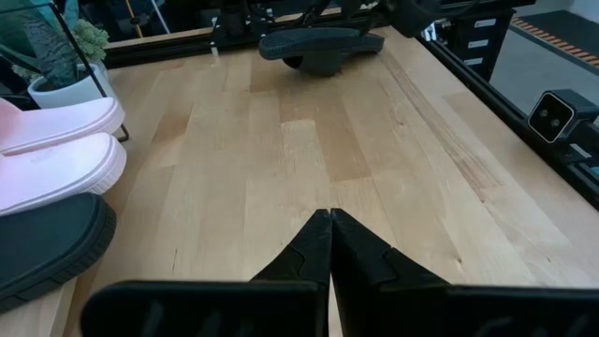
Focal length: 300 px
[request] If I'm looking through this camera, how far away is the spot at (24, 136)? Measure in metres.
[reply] 0.342
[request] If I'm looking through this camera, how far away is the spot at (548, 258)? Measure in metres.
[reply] 0.247
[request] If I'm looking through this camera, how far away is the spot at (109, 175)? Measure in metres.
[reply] 0.284
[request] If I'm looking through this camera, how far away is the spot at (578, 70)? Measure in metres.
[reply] 2.105
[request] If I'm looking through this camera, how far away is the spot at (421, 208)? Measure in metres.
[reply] 0.298
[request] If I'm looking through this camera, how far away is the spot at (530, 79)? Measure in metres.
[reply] 2.084
